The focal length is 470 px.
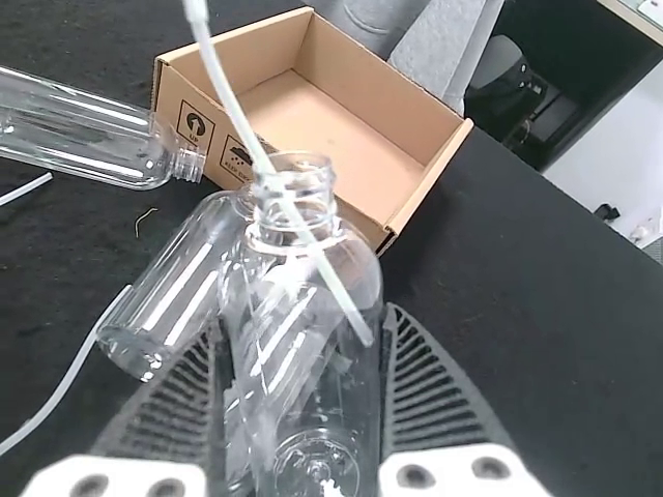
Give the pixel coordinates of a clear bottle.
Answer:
[295,279]

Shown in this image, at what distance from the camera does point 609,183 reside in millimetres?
1423

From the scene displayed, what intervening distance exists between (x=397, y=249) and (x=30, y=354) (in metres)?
0.204

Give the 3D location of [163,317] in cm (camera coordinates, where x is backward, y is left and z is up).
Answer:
(-18.4, 6.3, -2.9)

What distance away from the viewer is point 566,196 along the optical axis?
1.378ft

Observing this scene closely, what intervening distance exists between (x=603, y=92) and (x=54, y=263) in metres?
1.515

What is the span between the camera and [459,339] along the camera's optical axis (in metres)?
0.276

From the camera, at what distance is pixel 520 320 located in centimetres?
30.5

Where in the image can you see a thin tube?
(224,83)

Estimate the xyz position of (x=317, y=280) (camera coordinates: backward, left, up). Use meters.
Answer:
(-0.116, 0.002, -0.009)

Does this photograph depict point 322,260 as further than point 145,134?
No

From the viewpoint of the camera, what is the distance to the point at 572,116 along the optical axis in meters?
1.405

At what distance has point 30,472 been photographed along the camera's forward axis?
16.6cm

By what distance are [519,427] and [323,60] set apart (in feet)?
0.927

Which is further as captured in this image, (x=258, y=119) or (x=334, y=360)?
(x=258, y=119)

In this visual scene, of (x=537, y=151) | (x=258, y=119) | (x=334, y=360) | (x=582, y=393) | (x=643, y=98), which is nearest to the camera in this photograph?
(x=334, y=360)

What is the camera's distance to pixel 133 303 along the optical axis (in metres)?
0.187

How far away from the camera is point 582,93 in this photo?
1362 millimetres

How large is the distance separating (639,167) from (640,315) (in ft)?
3.998
